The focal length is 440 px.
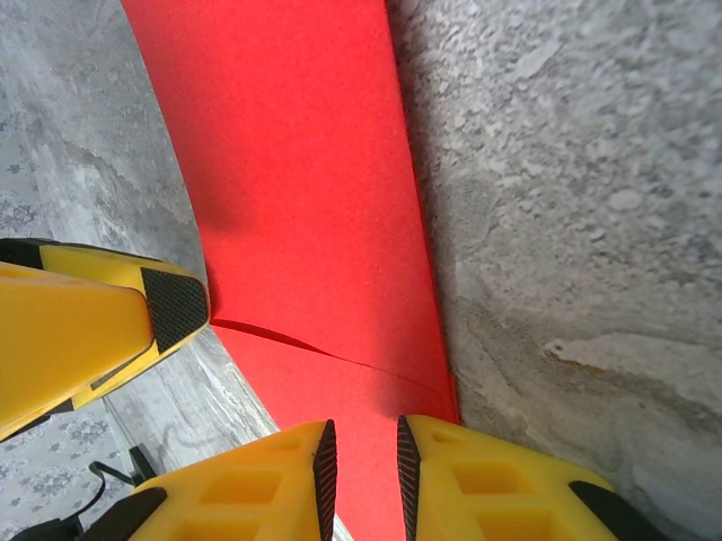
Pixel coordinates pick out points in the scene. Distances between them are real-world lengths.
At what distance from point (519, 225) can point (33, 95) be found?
1.414ft

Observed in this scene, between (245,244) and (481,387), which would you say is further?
(245,244)

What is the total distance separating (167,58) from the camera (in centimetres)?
12.9

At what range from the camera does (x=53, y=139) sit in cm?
33.9

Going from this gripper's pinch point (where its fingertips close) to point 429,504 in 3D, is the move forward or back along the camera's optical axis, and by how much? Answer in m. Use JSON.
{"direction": "back", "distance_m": 0.030}

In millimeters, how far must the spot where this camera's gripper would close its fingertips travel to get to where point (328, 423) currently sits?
10

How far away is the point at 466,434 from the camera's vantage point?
3.12 inches

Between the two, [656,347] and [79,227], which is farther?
[79,227]

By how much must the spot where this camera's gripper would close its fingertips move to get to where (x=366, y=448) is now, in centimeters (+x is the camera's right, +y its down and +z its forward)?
(0.0, 1.0, 1.8)

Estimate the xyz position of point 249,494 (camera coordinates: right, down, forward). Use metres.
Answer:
(-0.018, 0.036, 0.071)

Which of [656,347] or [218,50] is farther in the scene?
[218,50]

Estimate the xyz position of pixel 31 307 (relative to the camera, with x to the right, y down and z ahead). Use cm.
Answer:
(-7.1, 0.8, 9.4)

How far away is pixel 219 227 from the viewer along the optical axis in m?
0.135

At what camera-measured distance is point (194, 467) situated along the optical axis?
0.070 m

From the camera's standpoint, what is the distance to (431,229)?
0.076 meters

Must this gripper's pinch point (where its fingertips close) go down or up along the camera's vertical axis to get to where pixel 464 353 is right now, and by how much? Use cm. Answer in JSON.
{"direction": "up", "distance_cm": 2.1}

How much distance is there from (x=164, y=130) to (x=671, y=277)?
160 millimetres

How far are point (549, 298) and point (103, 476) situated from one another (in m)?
0.652

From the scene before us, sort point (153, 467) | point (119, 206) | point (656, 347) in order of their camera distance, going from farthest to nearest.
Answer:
point (153, 467)
point (119, 206)
point (656, 347)

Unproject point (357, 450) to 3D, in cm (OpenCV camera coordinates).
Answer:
(-0.1, 4.7, 11.6)

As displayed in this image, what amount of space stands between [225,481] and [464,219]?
57 mm

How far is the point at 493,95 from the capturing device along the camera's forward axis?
60mm

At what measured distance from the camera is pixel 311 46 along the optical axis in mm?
82

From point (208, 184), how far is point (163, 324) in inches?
1.93

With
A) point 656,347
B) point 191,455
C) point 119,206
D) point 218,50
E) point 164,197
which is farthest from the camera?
point 191,455

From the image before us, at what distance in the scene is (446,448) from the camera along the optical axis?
0.074 metres

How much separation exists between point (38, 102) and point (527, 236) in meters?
0.417
